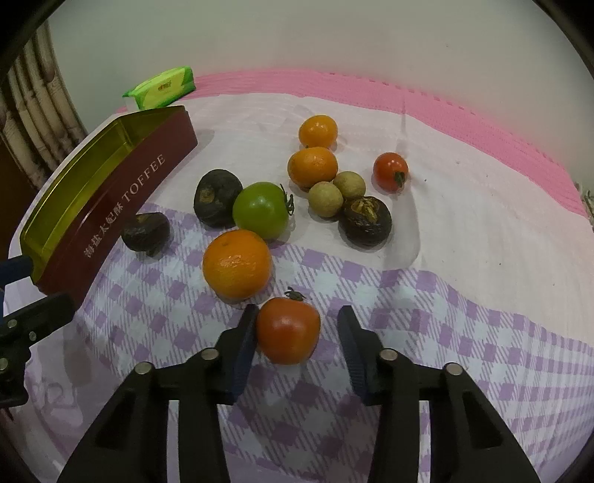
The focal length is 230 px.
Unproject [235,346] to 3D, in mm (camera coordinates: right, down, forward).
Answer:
(-24, 37, 82)

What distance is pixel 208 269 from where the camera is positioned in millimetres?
116

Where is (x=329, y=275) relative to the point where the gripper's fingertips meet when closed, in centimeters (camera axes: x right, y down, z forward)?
(1.9, -2.2, 1.2)

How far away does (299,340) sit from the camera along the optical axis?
0.10 metres

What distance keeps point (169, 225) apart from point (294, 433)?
162mm

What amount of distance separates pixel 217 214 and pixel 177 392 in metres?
0.12

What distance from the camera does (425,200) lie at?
167 millimetres

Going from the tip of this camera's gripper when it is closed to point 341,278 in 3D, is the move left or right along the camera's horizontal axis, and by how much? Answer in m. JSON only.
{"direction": "right", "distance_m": 0.026}

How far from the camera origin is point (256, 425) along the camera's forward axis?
0.318 ft

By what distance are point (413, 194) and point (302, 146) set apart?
0.12 metres

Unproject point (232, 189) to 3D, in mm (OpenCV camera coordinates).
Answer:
(-45, -42, 150)

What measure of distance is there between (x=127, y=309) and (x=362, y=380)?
6.21 inches

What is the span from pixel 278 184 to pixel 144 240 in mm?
114

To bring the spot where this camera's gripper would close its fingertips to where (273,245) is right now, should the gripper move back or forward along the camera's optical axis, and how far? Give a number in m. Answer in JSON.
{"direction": "forward", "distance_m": 0.024}

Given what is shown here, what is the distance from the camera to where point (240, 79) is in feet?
1.17

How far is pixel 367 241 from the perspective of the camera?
0.14 metres

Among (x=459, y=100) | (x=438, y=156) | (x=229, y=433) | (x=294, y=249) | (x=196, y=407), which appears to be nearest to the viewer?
(x=196, y=407)

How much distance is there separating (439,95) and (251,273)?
461mm

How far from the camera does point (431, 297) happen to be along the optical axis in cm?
11.4

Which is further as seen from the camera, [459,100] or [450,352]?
[459,100]

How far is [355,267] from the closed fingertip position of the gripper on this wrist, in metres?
0.05

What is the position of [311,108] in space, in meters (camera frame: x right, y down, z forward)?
(0.018, -0.189, 0.261)

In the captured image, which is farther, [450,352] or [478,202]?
[478,202]

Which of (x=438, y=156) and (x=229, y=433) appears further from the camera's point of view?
(x=438, y=156)

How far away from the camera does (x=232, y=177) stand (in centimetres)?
15.4

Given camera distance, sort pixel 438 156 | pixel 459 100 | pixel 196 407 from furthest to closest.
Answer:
pixel 459 100, pixel 438 156, pixel 196 407

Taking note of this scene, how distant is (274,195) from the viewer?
137mm
